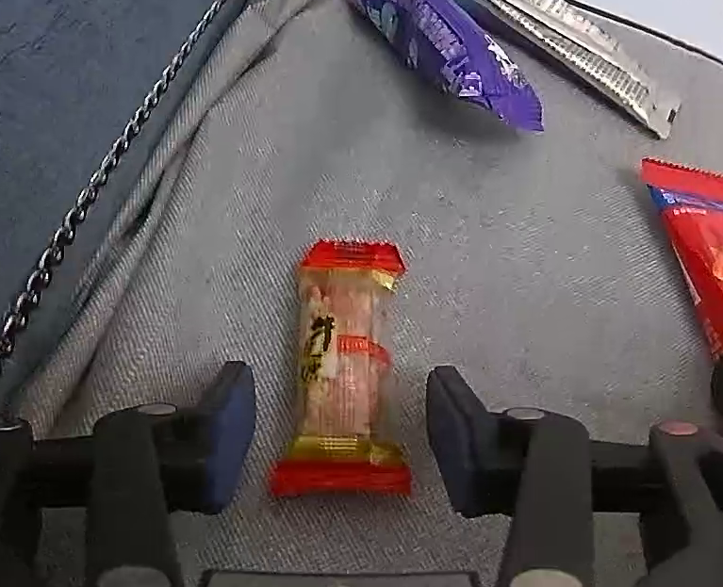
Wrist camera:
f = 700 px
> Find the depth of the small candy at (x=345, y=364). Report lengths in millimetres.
169 mm.
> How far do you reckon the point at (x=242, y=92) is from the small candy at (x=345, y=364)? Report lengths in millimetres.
111 mm.
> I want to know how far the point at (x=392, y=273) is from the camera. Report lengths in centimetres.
18.8 cm.
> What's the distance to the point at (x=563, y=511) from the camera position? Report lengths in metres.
0.077 m.
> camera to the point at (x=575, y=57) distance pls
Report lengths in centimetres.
26.2 cm.
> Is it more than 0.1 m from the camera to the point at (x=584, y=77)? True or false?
True.
